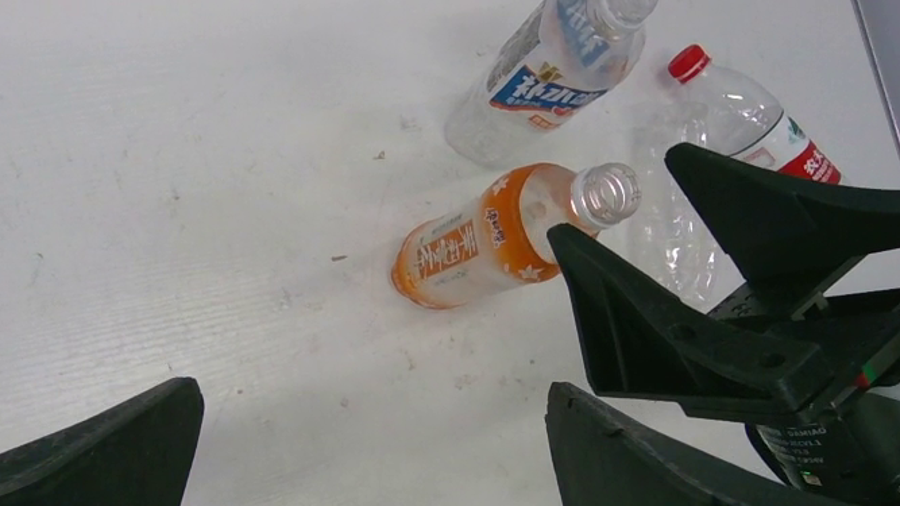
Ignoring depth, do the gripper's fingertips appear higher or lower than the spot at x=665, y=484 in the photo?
Higher.
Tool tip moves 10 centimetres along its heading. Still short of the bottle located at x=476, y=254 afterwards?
Yes.
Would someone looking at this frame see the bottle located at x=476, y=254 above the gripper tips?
Yes.
